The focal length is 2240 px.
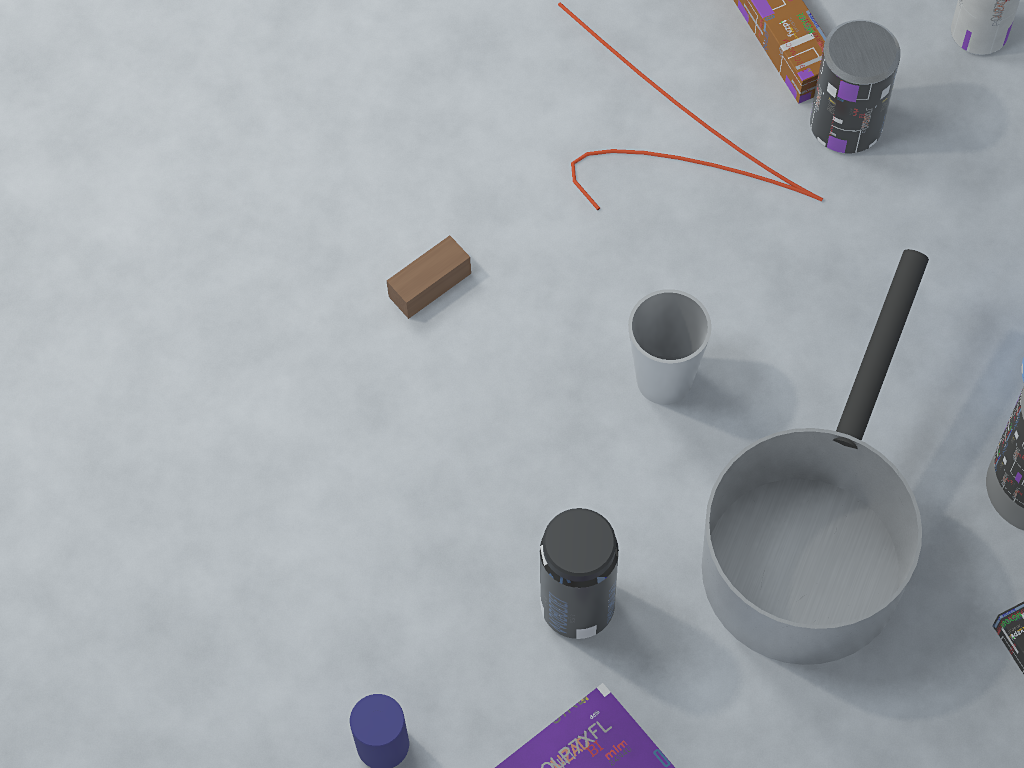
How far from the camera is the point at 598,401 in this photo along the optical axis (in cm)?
191.7

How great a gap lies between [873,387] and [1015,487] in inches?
5.53

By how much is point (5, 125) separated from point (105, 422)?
12.62 inches

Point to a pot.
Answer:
(817, 522)

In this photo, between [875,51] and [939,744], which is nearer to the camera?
[939,744]

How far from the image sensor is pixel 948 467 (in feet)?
6.185

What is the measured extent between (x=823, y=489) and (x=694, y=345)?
0.162m

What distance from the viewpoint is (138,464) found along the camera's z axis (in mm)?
1899

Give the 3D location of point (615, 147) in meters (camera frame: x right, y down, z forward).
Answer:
(0.094, -0.214, 2.026)

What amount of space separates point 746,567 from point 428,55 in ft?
1.890

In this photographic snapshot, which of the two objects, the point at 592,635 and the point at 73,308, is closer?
the point at 592,635

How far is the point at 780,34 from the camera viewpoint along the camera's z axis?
6.658 feet

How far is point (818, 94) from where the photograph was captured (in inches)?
77.63

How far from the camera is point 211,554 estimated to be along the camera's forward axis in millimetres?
1863

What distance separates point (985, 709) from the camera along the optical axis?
1.794 m

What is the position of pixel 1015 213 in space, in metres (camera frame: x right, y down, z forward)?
(0.447, -0.151, 1.989)

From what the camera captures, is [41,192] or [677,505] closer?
[677,505]

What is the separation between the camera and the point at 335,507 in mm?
1879
